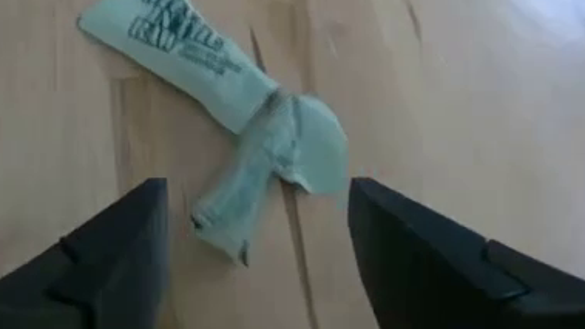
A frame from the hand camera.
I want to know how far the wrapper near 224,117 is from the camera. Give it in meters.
0.129 meters from the camera.

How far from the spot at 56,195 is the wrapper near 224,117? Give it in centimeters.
Around 4.7 centimeters, point to point.

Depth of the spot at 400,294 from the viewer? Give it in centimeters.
I'd estimate 9.3 centimeters.

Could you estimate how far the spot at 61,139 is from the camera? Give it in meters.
Somewhere near 0.127 meters.

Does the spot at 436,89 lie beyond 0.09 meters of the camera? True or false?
true

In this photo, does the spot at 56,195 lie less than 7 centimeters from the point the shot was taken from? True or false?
false

